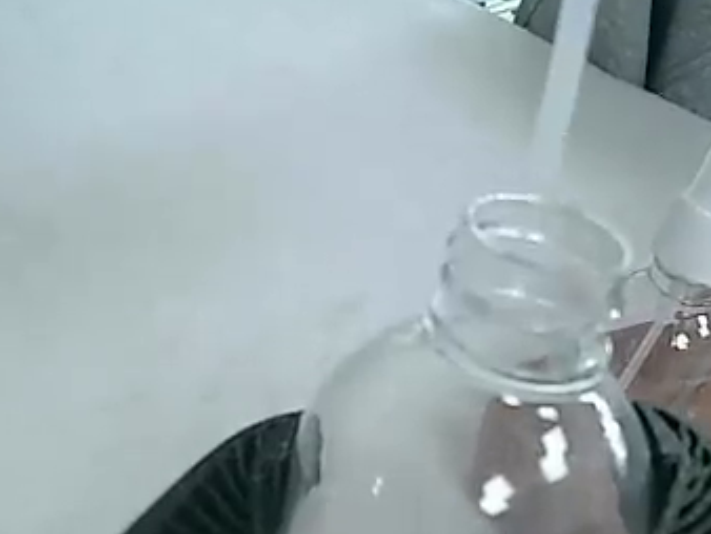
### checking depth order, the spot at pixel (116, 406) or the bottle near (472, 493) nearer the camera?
The bottle near (472, 493)

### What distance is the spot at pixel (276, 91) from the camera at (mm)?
534 millimeters

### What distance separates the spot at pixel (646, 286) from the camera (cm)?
23.3 centimeters

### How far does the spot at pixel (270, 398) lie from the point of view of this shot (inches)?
13.7 inches

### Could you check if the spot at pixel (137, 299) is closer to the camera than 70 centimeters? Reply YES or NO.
YES

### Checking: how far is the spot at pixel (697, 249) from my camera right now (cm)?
21.8 centimeters

